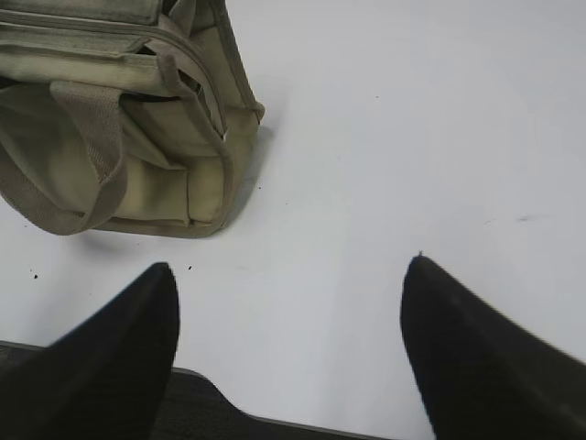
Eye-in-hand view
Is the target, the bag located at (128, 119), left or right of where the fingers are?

left

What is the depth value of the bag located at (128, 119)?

about 30.5 cm

